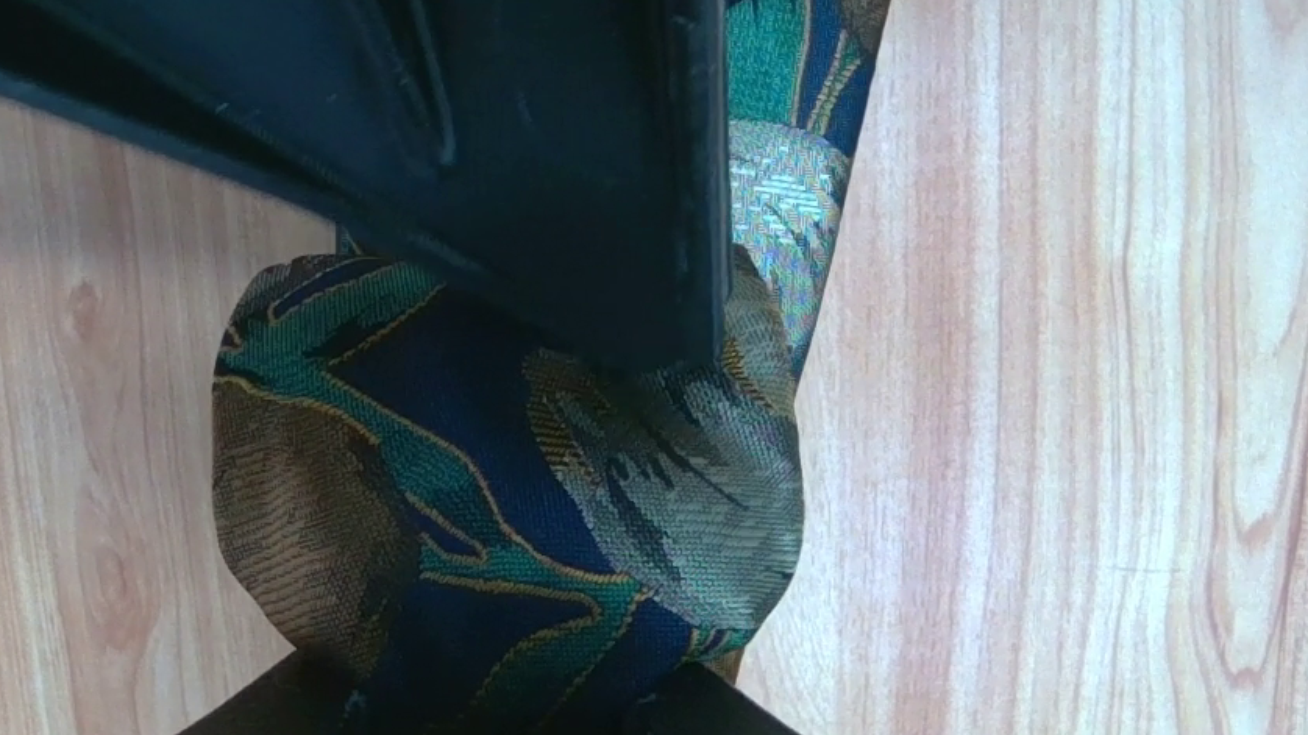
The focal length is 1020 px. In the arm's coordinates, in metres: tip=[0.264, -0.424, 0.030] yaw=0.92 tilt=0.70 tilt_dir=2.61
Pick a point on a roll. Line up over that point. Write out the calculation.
Roll: at (503, 489)
Where the gripper would land: (500, 579)
Offset right in the image ≈ 0.005 m
Offset up in the image ≈ 0.025 m
Image right, in the arm's axes = (cos(yaw), sin(yaw)) = (cos(0.92), sin(0.92)) = (0.606, 0.796)
Image up, in the arm's axes = (-sin(yaw), cos(yaw)) = (-0.796, 0.606)
Move = offset right × image right + offset up × image up = 0.005 × (0.606, 0.796) + 0.025 × (-0.796, 0.606) = (-0.017, 0.019) m
Goal = tip + move = (0.264, -0.424) + (-0.017, 0.019) = (0.247, -0.405) m
Length of the move = √((-0.017)² + 0.019²) = 0.025 m
Lined up already (within 0.02 m)? 0.025 ≥ 0.02, so no
